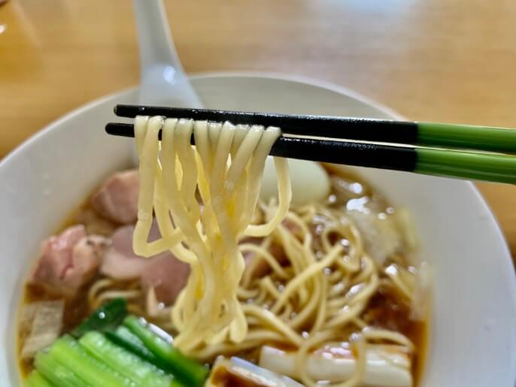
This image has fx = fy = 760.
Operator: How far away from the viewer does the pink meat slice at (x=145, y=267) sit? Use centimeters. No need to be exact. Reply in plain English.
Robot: 34 cm.
